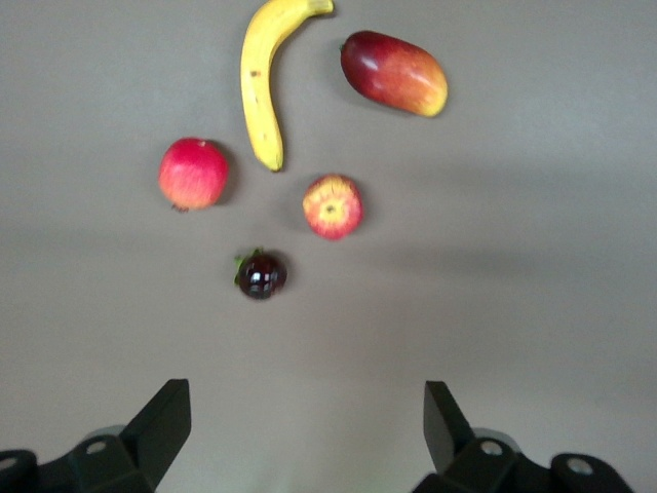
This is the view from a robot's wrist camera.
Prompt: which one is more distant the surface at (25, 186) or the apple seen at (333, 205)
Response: surface at (25, 186)

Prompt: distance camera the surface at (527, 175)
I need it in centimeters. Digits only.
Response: 47.3

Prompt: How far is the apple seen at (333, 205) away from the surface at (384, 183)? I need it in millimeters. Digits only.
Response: 89

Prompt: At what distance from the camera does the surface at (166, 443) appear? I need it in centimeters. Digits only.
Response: 13.0

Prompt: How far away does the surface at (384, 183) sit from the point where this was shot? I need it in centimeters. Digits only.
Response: 48.5

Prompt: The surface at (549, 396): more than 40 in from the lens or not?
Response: No.

